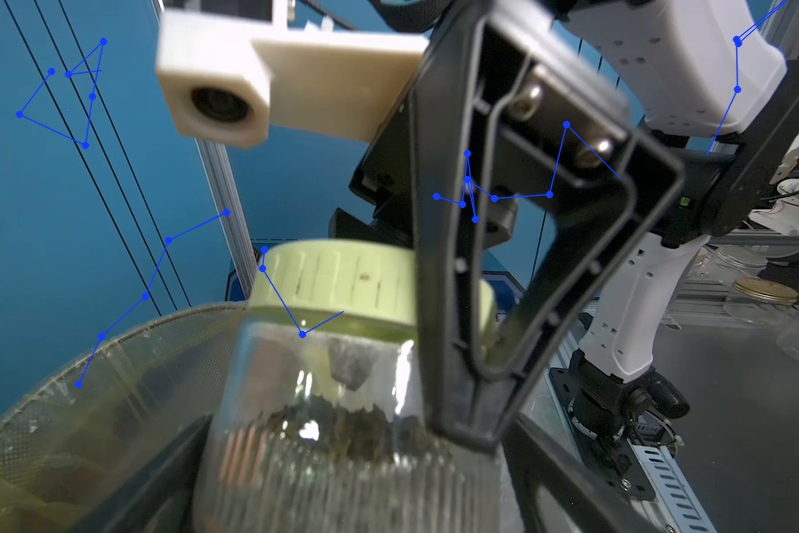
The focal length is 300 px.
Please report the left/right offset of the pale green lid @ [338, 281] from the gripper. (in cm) Left: 0.6 centimetres.
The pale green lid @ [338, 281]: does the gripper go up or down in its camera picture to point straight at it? Up.
